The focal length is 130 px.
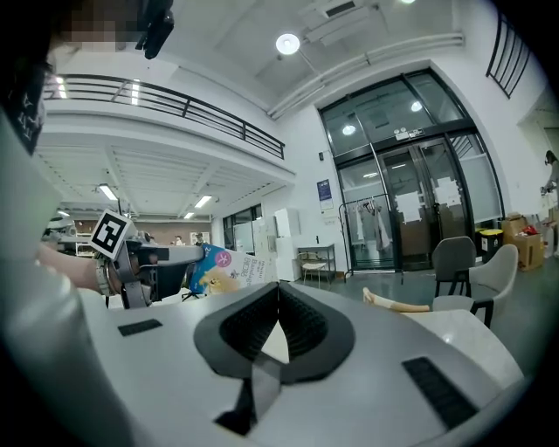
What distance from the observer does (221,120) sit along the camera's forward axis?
2.220 m

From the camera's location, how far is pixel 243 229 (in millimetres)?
4902

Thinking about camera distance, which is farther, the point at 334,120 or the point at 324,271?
the point at 334,120

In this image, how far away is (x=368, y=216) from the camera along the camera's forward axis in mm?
2424

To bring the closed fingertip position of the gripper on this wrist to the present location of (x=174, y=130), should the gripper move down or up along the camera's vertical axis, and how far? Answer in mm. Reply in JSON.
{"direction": "up", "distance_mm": 1316}

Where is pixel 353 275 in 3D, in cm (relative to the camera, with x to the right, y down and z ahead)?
(150.9, 115.2, 243.9)

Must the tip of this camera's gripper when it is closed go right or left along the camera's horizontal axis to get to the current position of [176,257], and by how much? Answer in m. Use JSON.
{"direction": "left", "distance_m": 0.167}

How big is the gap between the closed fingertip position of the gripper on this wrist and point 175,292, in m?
0.230

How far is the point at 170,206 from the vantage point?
4.048m

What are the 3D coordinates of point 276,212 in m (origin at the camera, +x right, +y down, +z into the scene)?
(-0.108, -0.189, 3.230)

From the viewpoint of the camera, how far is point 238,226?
5021mm

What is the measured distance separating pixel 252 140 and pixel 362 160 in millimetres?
2512

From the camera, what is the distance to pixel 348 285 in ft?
6.652

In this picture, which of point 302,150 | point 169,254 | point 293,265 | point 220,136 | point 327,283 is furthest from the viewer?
point 302,150

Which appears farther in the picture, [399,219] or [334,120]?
[334,120]

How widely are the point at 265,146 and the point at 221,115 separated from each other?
4.097ft

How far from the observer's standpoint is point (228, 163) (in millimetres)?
2056

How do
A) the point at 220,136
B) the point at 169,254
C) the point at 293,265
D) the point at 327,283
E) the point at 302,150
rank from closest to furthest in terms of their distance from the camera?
the point at 169,254
the point at 220,136
the point at 327,283
the point at 293,265
the point at 302,150

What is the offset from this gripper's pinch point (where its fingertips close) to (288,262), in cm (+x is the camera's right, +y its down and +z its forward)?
(17.7, 86.2, 268.2)

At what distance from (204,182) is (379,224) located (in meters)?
3.492

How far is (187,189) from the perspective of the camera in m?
3.188

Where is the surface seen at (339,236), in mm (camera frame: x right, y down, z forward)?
(1186, 323, 2541)

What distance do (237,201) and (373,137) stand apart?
4.538 m

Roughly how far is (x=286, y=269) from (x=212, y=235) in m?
4.014

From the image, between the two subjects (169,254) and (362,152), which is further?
(362,152)

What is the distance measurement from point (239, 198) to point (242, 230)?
1.230 metres

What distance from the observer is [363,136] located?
2.423 meters
